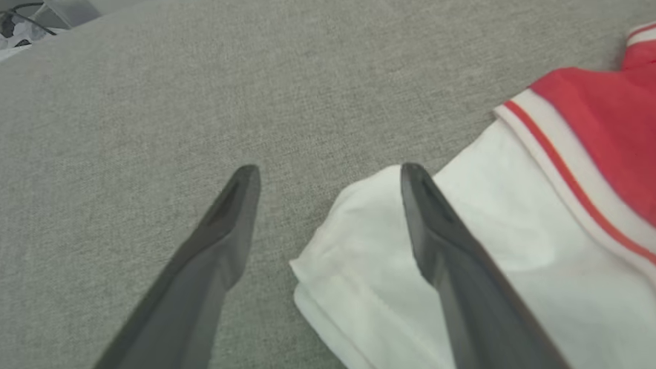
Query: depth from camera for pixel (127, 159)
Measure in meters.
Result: 0.172 meters
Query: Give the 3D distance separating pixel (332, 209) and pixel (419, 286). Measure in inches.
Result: 1.7 inches
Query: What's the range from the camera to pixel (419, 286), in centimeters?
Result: 13.4 centimeters
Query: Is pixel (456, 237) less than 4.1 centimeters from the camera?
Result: no
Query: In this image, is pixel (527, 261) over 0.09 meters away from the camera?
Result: yes
